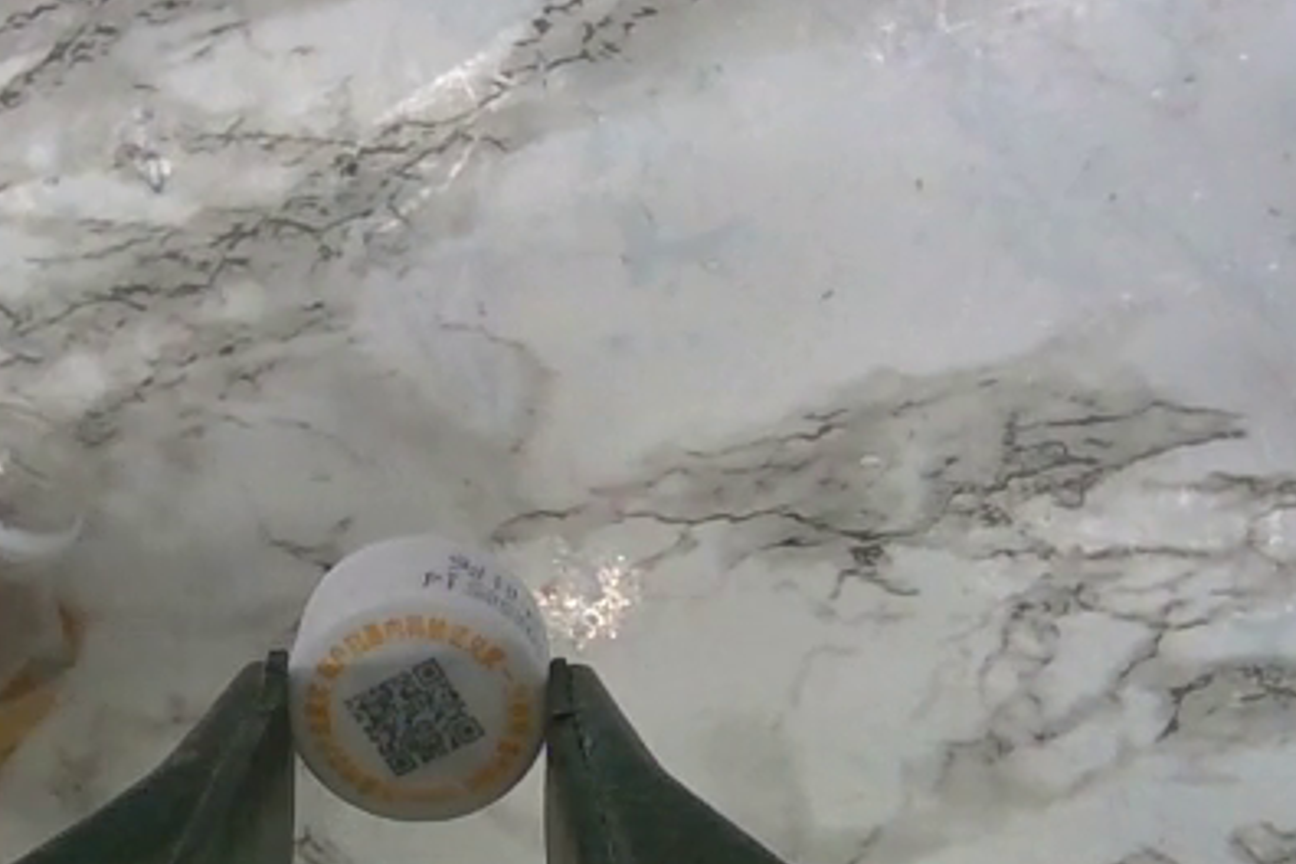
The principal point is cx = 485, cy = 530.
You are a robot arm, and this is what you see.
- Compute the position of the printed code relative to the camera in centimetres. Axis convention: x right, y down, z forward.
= (-0.8, 2.1, 14.3)
